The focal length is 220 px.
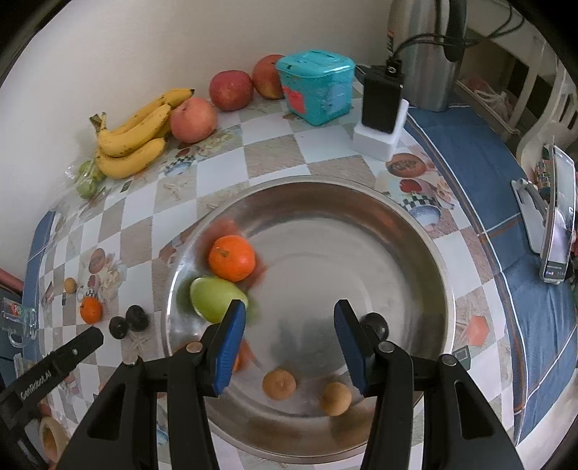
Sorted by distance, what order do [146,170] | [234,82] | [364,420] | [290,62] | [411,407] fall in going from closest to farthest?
[411,407] < [364,420] < [290,62] < [234,82] < [146,170]

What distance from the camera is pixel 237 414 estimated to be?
0.464 ft

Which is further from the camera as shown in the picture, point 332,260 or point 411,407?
point 332,260

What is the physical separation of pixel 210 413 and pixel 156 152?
349 millimetres

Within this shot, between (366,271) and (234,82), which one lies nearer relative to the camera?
(366,271)

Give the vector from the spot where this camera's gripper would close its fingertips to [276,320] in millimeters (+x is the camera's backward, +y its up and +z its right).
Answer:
(-52, -24, -11)

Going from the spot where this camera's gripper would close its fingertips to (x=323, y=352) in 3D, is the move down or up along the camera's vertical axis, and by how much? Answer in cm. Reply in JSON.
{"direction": "down", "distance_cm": 4.8}

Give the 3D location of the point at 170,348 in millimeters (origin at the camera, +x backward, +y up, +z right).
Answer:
(-153, -84, -98)

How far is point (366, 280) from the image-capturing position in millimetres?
180

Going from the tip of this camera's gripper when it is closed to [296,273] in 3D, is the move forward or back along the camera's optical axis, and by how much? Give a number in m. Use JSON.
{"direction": "forward", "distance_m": 0.064}

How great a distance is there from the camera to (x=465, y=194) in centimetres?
19.2

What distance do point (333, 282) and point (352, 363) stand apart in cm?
10.8

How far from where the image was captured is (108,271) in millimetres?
235

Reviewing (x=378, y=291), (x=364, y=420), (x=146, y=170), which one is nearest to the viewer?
(x=364, y=420)

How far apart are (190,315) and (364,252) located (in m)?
0.166

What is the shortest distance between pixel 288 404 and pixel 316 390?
1.06 inches

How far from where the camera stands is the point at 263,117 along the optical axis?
287 millimetres

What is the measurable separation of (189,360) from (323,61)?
0.971 ft

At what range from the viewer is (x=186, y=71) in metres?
0.275

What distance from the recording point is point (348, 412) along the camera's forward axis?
139mm

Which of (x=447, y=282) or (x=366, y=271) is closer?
(x=447, y=282)

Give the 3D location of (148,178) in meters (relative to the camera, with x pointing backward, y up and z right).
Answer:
(-0.279, 0.107, -0.214)

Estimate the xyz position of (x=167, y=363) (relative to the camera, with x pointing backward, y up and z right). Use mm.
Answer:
(-70, -45, -47)

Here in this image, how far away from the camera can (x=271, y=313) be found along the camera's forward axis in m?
0.184

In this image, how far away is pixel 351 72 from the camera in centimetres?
19.7

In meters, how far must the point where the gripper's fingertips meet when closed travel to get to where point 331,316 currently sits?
0.061
